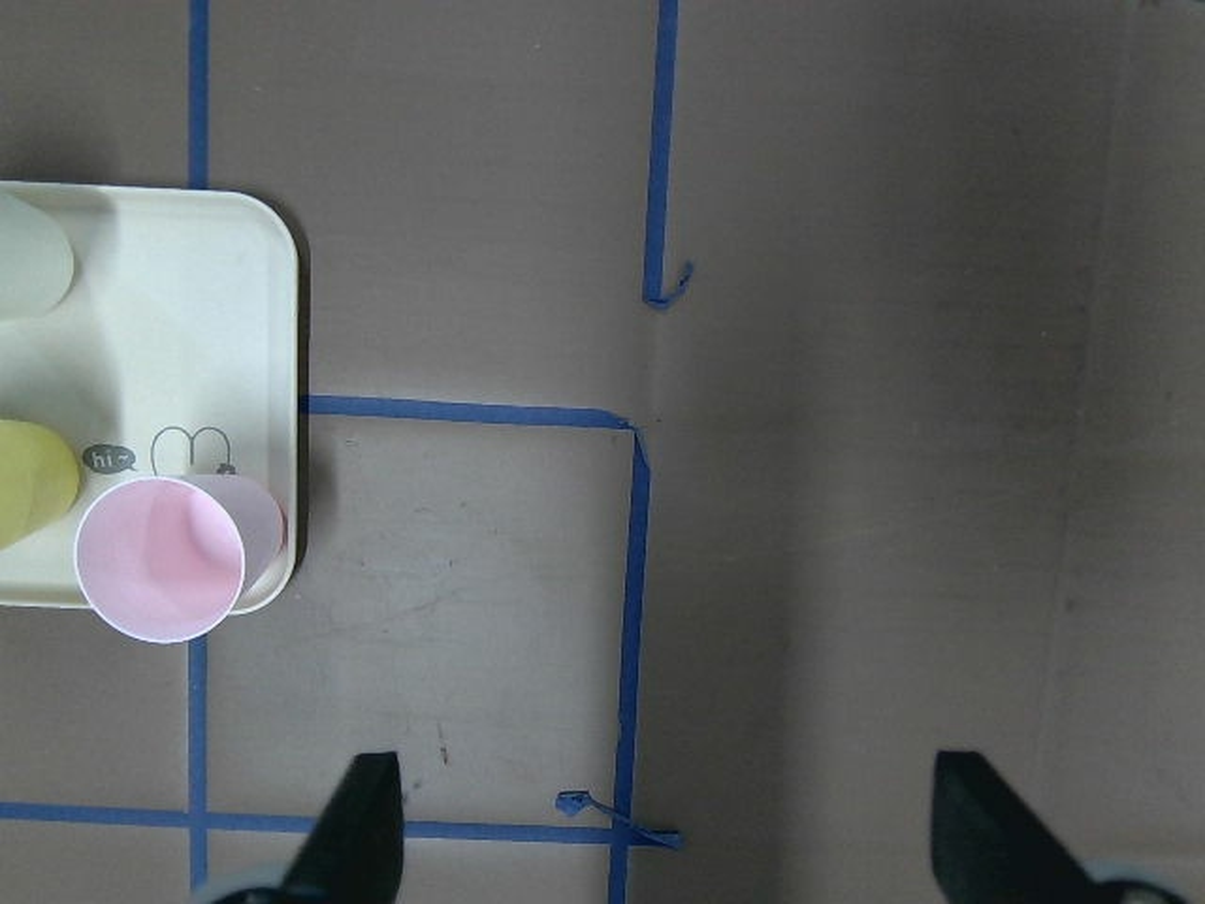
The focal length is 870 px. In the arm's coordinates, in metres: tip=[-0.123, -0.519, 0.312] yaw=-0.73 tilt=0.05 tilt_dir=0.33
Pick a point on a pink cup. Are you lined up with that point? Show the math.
Pink cup: pixel (166, 556)
Going straight down, the gripper lands at: (620, 522)
Error right in the image ~ -0.233 m
Error up in the image ~ -0.008 m
Image right, in the arm's axes = (cos(yaw), sin(yaw)) = (cos(-0.73), sin(-0.73)) = (0.745, -0.667)
Image up, in the arm's axes = (-sin(yaw), cos(yaw)) = (0.667, 0.745)
Move = error right * image right + error up * image up = -0.233 * (0.745, -0.667) + (-0.008) * (0.667, 0.745) = (-0.179, 0.149) m
Goal = tip + move = (-0.123, -0.519) + (-0.179, 0.149) = (-0.302, -0.370) m
Distance to move = sqrt((-0.179)**2 + 0.149**2) = 0.233 m
Lined up (within 0.02 m)? 0.233 >= 0.02, so no
